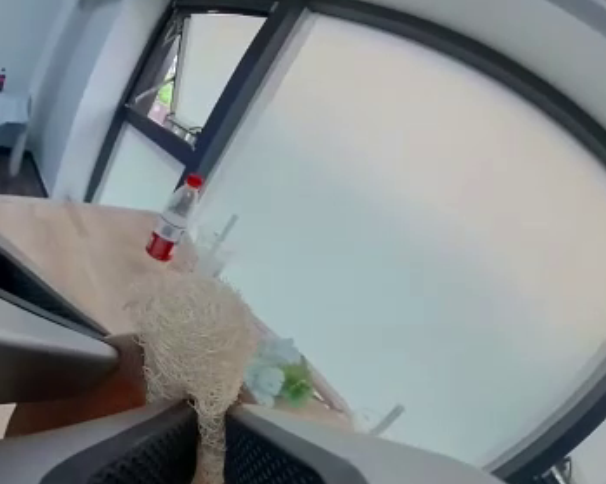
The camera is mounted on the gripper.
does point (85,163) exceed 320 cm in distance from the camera nope
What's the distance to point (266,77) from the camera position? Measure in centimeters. 101.1
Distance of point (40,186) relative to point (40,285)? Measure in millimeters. 2163
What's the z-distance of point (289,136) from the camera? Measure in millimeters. 995
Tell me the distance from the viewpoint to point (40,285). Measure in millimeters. 75
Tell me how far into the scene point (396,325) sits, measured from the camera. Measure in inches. 33.3
